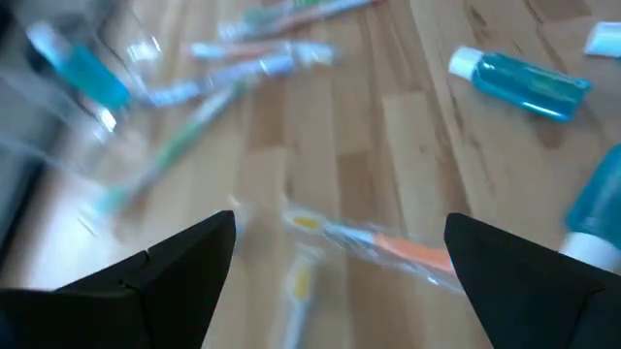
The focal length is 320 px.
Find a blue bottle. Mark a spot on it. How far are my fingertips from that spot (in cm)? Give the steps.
Where the fingertips would meet: at (341, 232), depth ~ 11.0 cm
Blue bottle: at (548, 92), depth ~ 21.4 cm
Forward = object depth - fingertip depth = 21.4 - 11.0 = 10.4 cm
Right of the fingertips ~ 15.2 cm
Down from the fingertips ~ -7.7 cm
Total distance = sqrt(forward**2 + right**2 + down**2) = sqrt(10.4**2 + 15.2**2 + (-7.7)**2) = 20.0 cm
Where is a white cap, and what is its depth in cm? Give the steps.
Pixel: (467, 56)
Edge pixels: (457, 75), (471, 48)
Apparent size = sqrt((471 - 457)**2 + (75 - 48)**2) = 30 px
Real size ~ 2.2 cm
Distance = focal length * real size / apparent size = 320 * 2.2 / 30 = 23.5 cm
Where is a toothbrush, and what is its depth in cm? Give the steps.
Pixel: (119, 194)
Edge pixels: (90, 222), (245, 83)
Apparent size = sqrt((245 - 90)**2 + (222 - 83)**2) = 208 px
Real size ~ 19.8 cm
Distance = focal length * real size / apparent size = 320 * 19.8 / 208 = 30.5 cm
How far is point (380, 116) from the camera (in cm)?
26.1
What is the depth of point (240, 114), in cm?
30.6
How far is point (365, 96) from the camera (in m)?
0.275
